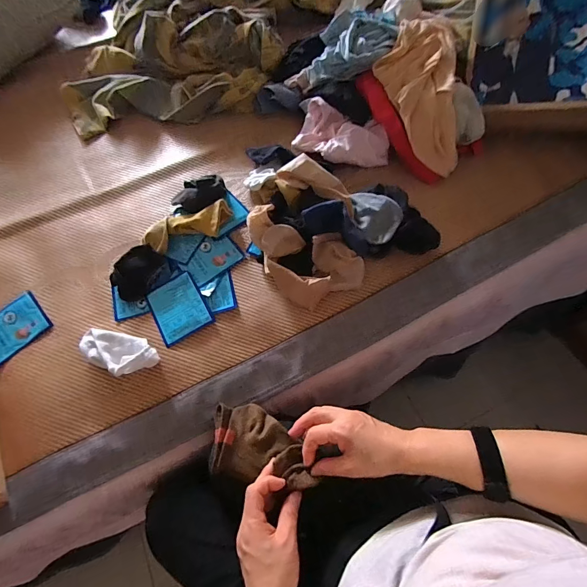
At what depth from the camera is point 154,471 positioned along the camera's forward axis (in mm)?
542

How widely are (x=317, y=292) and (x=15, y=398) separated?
1.629 ft

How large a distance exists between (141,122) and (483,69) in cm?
73.8

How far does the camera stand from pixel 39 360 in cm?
56.2

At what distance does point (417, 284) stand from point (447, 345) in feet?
0.64

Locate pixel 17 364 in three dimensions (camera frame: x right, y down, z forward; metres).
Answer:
(-0.440, 0.113, 0.560)

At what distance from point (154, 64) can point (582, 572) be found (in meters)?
1.02

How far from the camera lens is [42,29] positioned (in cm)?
87.7

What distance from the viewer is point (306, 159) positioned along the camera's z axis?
60.7 centimetres

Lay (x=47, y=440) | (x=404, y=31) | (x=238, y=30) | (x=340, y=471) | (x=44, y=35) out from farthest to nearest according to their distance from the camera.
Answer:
1. (x=44, y=35)
2. (x=238, y=30)
3. (x=404, y=31)
4. (x=47, y=440)
5. (x=340, y=471)

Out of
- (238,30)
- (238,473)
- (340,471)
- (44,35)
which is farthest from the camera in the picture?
(44,35)

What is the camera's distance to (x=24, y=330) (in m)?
0.58

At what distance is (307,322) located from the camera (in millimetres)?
572

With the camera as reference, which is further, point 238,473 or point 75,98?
point 75,98

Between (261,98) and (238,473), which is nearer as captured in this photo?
(238,473)

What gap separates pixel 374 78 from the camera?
0.63 meters

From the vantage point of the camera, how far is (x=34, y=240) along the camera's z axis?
658mm

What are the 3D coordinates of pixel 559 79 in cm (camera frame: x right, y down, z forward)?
(52.0, -41.8, 68.6)

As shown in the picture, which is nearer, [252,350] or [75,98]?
[252,350]

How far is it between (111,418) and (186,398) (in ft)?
0.38

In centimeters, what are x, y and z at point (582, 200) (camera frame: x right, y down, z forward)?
(53.3, -17.1, 64.7)

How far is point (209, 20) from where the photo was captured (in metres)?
0.73

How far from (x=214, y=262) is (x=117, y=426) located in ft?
0.97
